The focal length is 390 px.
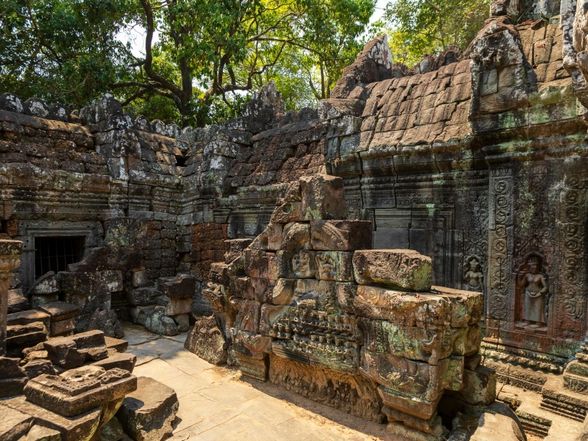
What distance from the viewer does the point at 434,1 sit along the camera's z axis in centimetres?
1399

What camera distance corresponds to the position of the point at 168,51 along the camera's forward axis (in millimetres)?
14833

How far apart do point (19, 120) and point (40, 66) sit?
24.8 feet

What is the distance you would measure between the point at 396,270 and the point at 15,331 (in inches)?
172

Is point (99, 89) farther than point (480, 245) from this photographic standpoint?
Yes

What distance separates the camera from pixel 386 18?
16172mm

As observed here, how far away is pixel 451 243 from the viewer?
16.9 feet

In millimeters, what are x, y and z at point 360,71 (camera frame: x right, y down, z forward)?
(1210, -2686, 7011)

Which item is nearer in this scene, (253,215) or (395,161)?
(395,161)

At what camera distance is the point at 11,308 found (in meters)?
5.67

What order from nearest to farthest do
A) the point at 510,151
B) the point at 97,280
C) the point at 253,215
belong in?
1. the point at 510,151
2. the point at 97,280
3. the point at 253,215

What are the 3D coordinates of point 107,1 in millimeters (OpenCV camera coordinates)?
(-5513, -6466, 11531)

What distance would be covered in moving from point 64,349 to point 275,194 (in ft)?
14.3

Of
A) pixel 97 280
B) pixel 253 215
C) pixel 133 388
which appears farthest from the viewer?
pixel 253 215

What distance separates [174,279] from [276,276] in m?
3.11

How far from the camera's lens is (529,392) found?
13.5ft

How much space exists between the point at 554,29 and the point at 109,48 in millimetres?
12814

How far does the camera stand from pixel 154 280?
8.61 m

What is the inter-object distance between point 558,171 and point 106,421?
512cm

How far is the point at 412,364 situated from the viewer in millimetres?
3316

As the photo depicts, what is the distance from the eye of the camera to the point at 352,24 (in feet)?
46.0

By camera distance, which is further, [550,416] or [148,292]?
[148,292]

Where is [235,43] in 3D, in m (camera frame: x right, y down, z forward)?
(-1.70, -5.15, 11.31)
